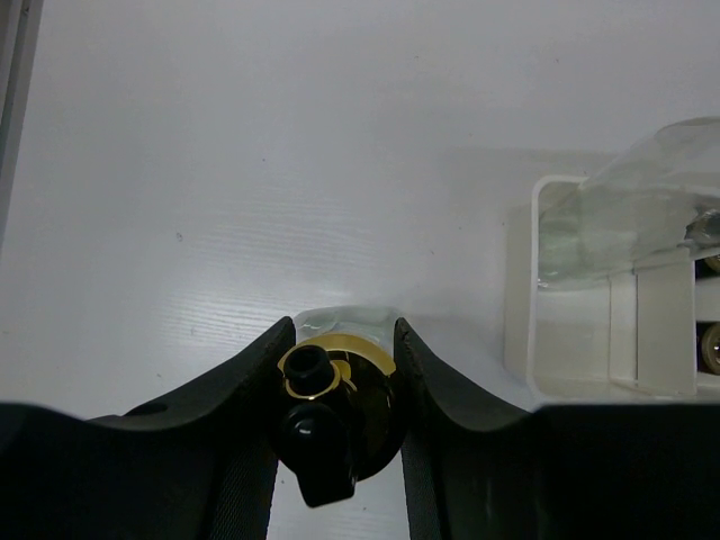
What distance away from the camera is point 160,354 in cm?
36.3

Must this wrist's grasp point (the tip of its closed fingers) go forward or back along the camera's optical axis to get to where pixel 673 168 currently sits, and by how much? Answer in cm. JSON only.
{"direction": "forward", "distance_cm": 2.6}

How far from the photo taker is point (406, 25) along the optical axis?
0.397 metres

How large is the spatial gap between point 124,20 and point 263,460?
0.455 metres

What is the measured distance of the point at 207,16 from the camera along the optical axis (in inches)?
15.84

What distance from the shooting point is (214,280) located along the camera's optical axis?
370 mm

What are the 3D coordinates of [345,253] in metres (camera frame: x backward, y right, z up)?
(-0.371, -0.012, 0.017)

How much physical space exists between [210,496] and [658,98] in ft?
1.526

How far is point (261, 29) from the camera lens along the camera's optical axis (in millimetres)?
399

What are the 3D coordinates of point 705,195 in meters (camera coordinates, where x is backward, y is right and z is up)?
(-0.285, 0.226, 0.052)

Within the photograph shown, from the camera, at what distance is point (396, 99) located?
38.8 cm

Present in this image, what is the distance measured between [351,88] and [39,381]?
1.192ft

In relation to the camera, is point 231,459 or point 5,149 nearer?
point 231,459

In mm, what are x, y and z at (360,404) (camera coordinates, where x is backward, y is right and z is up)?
(-105, 0, -31)

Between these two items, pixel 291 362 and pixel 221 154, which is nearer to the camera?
pixel 291 362

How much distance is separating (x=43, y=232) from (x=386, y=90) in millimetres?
324

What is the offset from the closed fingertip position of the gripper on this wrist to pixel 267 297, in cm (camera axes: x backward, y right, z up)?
(-21.8, -7.1, -0.3)

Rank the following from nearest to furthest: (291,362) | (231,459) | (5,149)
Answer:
(231,459) → (291,362) → (5,149)

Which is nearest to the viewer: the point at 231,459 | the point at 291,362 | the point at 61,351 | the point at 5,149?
the point at 231,459

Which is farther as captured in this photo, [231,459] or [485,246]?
[485,246]

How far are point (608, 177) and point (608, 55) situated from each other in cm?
22.3

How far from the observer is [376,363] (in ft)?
0.376

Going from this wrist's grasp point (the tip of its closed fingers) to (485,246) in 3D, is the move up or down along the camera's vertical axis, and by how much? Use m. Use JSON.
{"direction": "up", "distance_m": 0.039}

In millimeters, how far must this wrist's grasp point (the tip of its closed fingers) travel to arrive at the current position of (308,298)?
220

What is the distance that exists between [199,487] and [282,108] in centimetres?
37.4

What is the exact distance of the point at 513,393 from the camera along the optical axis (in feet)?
1.159

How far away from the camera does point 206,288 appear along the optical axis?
36.9cm
